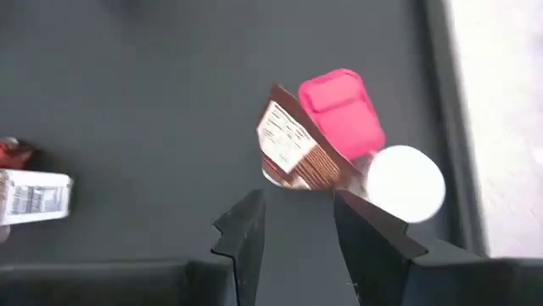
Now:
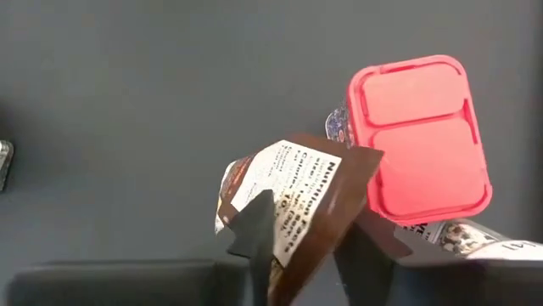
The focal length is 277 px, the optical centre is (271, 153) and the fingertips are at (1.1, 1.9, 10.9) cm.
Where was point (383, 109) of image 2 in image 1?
[319, 102]
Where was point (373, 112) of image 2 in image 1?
[315, 105]
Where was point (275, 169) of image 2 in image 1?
[279, 139]
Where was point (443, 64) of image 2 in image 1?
[346, 74]
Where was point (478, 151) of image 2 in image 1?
[372, 115]
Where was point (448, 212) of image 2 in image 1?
[364, 148]
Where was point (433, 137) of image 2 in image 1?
[348, 112]
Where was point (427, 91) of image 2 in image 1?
[340, 89]
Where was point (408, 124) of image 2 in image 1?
[334, 108]
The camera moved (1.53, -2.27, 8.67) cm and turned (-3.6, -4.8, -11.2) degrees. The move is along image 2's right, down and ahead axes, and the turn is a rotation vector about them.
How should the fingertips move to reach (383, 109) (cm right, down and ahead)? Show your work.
Match in image 1: (319, 102)
Lens distortion: small
Corrected for the turn = (319, 102) rotated by (3.6, 4.8, 11.2) degrees = (355, 96)
Disparity in x = 355 - 383 = -28 px
Pixels from centre = 355 - 271 = 84 px
Depth = (focal length × move right - pixels from centre × move ahead) / disparity = (277 × 1.53 - 84 × 8.67) / (-28) = (423.81 - 728.28) / (-28) = -304.47 / (-28) = 10.9 cm
Right of the camera = (x - centre x) × depth / focal length = (383 - 271) × 10.9 / 277 = 4.4 cm
Down from the camera = (y - centre y) × depth / focal length = (109 - 153) × 10.9 / 277 = -1.7 cm
Offset = (right, down, depth) - fingertips = (4.4, -1.7, 10.9) - (1.1, 1.9, 10.9) = (3.3, -3.6, 0.0) cm
Between the fingers? no
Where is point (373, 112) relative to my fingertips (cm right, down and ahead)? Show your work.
Match in image 1: (315, 105)
Lens distortion: small
Corrected for the turn = (315, 105) rotated by (3.6, 4.8, 11.2) degrees = (350, 98)
Disparity in x = 350 - 373 = -23 px
Pixels from centre = 350 - 271 = 79 px
Depth = (focal length × move right - pixels from centre × move ahead) / disparity = (277 × 1.53 - 79 × 8.67) / (-23) = (423.81 - 684.93) / (-23) = -261.12 / (-23) = 11.4 cm
Right of the camera = (x - centre x) × depth / focal length = (373 - 271) × 11.4 / 277 = 4.2 cm
Down from the camera = (y - centre y) × depth / focal length = (112 - 153) × 11.4 / 277 = -1.7 cm
Offset = (right, down, depth) - fingertips = (4.2, -1.7, 11.4) - (1.1, 1.9, 10.9) = (3.1, -3.6, 0.5) cm
Between the fingers? no
